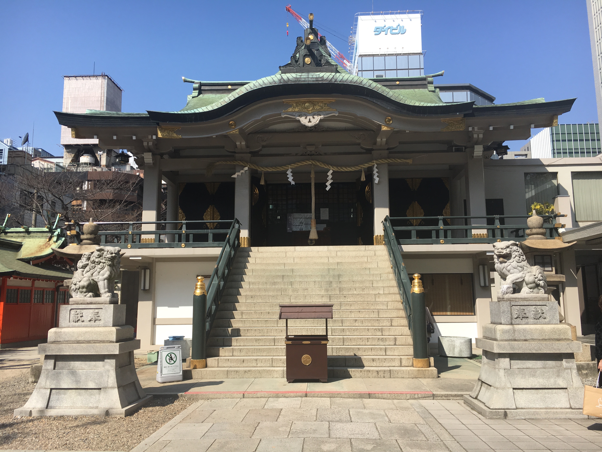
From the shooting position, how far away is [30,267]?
669 inches

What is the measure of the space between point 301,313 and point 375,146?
9013mm

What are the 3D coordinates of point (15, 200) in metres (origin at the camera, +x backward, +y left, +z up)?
(-27.95, 18.23, 1.65)

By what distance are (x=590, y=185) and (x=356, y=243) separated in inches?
370

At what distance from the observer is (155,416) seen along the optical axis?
21.2 feet

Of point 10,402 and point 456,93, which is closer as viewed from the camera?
point 10,402

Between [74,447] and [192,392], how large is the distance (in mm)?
2570

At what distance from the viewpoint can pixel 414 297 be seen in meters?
9.22

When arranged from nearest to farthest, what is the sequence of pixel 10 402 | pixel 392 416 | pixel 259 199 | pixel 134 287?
pixel 392 416 → pixel 10 402 → pixel 259 199 → pixel 134 287

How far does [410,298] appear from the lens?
9.38m

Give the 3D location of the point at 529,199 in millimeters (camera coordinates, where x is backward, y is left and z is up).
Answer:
(-17359, -9085, 1040)

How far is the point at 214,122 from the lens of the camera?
14.4 m

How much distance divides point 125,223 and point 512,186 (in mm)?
14593

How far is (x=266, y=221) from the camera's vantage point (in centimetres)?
1825

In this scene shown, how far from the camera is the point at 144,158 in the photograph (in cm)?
1545

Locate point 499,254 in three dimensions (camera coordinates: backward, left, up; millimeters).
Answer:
(-7000, -3178, -460)

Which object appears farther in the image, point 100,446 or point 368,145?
point 368,145

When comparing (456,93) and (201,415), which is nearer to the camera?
(201,415)

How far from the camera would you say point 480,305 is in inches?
544

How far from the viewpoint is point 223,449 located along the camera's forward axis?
5070mm

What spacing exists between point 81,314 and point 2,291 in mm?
11020

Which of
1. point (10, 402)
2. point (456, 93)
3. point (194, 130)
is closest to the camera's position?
point (10, 402)

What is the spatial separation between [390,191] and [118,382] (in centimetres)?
1349
